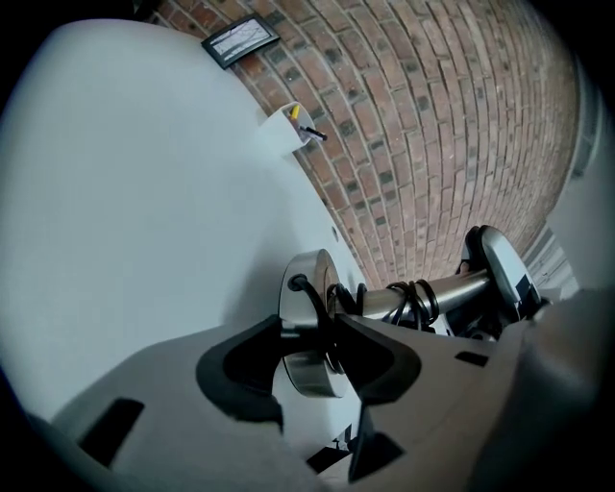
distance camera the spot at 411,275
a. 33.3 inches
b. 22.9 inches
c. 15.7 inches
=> a
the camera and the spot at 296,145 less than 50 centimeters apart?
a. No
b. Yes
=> b
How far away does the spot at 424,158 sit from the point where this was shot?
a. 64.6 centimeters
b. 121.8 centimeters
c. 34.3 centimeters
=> c
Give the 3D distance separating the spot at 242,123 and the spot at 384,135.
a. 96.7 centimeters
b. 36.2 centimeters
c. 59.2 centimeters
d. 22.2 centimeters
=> b
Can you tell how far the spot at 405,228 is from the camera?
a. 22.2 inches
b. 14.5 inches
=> a
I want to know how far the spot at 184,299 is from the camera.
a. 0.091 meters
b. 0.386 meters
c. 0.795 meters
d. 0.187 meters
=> a
